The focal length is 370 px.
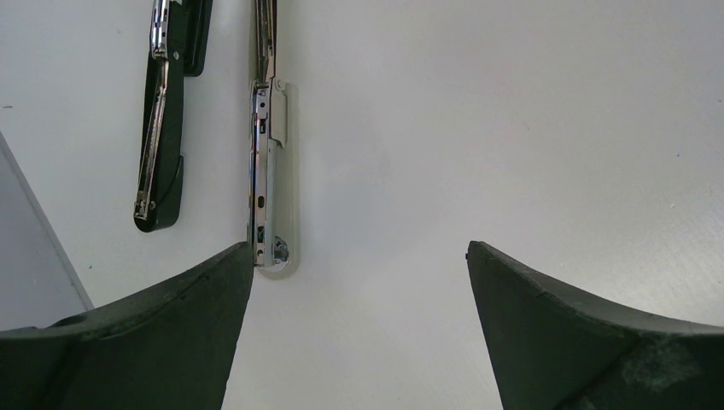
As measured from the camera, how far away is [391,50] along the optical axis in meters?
0.270

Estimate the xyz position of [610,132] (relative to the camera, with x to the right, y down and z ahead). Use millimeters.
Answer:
(157, -48, 233)

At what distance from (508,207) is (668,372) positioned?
0.668 feet

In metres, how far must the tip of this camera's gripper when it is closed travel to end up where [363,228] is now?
0.127

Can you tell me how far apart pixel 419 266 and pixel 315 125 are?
5.24 inches

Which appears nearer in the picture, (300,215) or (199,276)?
(199,276)

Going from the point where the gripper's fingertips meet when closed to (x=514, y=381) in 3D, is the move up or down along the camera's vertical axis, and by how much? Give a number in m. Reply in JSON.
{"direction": "down", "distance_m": 0.033}

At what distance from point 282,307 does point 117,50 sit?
28.1cm

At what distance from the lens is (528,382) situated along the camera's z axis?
97 millimetres

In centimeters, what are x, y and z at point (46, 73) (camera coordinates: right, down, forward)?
(-31.6, -13.4, 36.1)

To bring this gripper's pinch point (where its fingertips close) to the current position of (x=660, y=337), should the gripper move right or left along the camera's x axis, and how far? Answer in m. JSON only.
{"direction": "right", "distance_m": 0.046}

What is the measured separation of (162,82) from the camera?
11.47 inches

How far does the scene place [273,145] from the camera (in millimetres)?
272

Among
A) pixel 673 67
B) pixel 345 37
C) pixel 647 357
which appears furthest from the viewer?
pixel 345 37

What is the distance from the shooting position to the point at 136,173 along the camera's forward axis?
33.2 centimetres

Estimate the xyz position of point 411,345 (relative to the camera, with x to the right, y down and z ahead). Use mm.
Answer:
(33, 99, 267)

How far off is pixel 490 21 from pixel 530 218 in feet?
0.451

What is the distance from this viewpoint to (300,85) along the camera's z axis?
289 mm

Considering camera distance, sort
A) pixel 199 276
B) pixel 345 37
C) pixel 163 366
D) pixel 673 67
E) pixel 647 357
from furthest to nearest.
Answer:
1. pixel 345 37
2. pixel 673 67
3. pixel 199 276
4. pixel 163 366
5. pixel 647 357

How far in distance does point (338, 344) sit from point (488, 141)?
0.609 ft

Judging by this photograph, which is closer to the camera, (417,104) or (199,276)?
(199,276)

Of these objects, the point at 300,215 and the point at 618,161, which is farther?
the point at 300,215

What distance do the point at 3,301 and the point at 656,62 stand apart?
0.566 meters

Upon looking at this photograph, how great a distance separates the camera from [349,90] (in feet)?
0.913

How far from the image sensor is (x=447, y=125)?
0.260 metres

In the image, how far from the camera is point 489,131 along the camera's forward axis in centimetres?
25.3

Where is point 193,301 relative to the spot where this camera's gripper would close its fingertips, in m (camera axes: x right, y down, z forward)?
(-0.043, 0.007, -0.054)
